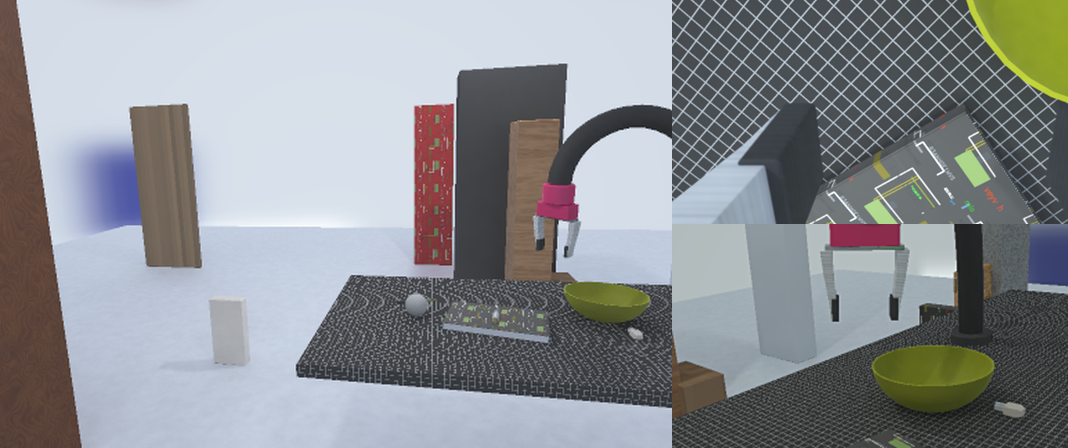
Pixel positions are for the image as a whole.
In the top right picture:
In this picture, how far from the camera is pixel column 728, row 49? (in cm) Approx. 27.1 centimetres.
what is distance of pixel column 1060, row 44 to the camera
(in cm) Approx. 21.2 centimetres.
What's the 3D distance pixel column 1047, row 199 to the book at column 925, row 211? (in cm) Approx. 9.7 centimetres.
